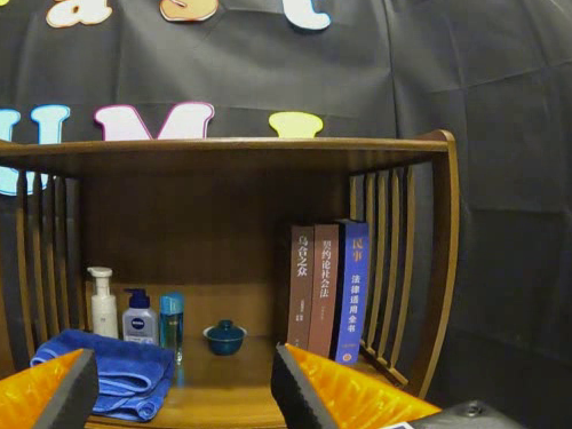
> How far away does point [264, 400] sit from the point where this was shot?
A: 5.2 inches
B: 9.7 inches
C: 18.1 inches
C
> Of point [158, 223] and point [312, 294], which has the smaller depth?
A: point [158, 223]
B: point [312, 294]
B
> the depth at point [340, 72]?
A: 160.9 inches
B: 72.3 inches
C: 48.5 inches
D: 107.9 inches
C
